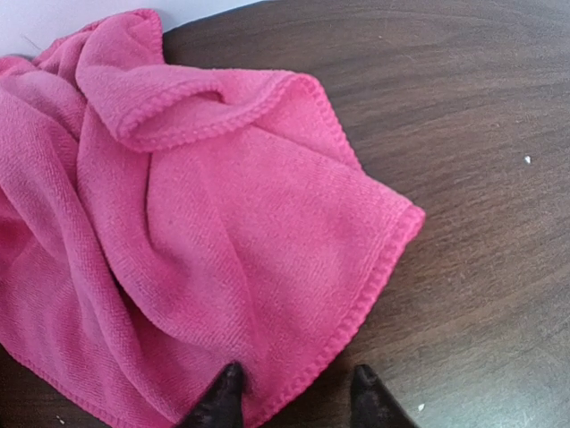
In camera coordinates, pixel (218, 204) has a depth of 4 in.
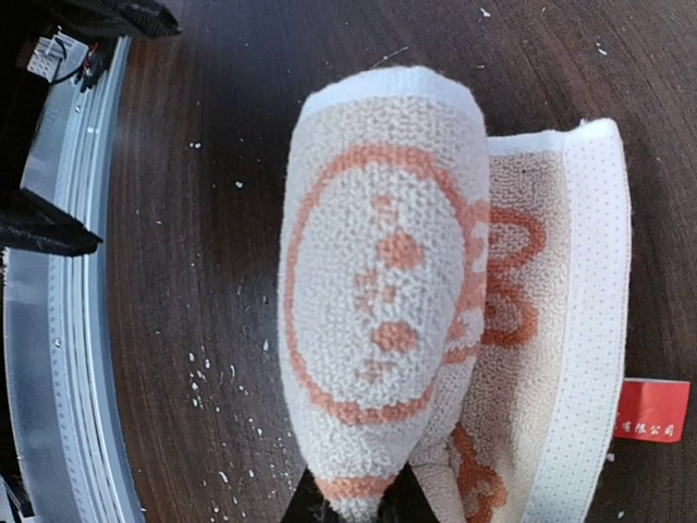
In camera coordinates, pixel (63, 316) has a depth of 11 in.
